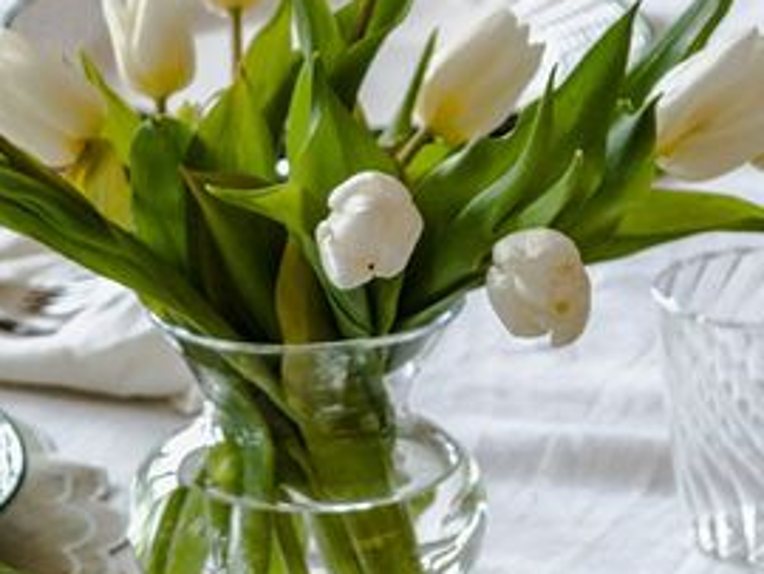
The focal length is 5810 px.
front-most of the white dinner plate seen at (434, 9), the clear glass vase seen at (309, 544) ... The clear glass vase.
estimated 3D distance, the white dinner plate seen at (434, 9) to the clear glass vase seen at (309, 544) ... 0.73 m.
